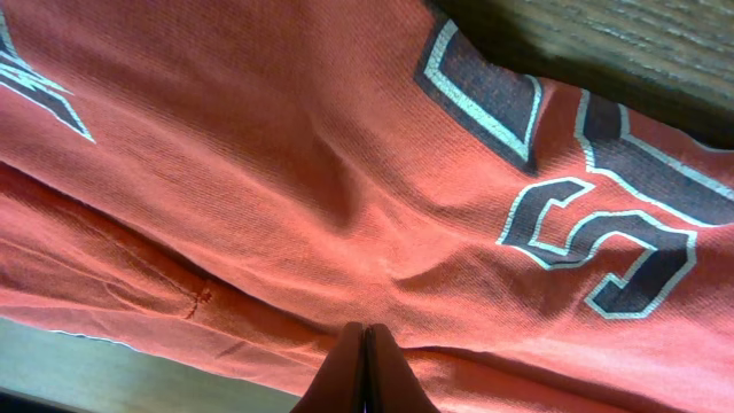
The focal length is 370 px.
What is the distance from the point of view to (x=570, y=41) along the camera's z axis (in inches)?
2.94

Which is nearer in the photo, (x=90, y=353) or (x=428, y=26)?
(x=428, y=26)

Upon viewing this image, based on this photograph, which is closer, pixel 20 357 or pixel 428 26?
pixel 428 26

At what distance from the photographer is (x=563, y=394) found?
144 millimetres

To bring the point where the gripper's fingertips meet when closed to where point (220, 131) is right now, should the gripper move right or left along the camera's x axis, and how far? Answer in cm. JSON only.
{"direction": "left", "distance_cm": 3.4}

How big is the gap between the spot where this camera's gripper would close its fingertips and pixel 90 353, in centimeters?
21.1

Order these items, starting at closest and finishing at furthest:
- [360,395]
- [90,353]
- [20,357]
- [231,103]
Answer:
[360,395]
[231,103]
[90,353]
[20,357]

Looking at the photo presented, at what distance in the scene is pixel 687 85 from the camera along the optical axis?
0.076 metres

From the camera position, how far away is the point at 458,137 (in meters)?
0.080

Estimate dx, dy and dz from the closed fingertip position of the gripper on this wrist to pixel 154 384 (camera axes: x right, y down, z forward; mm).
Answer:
(-133, 79, 139)

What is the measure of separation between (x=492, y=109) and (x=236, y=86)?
0.057m

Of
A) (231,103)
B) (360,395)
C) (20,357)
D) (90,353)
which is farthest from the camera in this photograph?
(20,357)

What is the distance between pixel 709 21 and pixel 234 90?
0.314ft

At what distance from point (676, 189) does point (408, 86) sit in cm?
6.2

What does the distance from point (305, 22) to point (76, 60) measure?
0.174 ft

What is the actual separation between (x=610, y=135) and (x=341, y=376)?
0.232ft

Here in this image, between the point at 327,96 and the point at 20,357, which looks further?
the point at 20,357

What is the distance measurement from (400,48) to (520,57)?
0.026 m

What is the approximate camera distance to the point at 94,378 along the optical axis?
0.802 ft

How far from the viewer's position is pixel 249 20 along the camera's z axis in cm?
7.7

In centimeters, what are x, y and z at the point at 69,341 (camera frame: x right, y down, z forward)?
(-17.0, 7.8, 21.2)

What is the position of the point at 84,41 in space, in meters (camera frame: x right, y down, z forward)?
(-0.061, -0.036, 0.080)

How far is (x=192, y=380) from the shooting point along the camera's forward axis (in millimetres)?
218

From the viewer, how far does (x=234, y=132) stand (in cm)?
9.0

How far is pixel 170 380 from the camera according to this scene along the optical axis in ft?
0.733

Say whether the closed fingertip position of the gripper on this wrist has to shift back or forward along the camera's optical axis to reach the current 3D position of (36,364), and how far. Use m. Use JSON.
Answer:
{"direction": "forward", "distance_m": 0.150}

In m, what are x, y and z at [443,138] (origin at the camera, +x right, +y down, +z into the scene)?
(0.017, -0.015, 0.081)
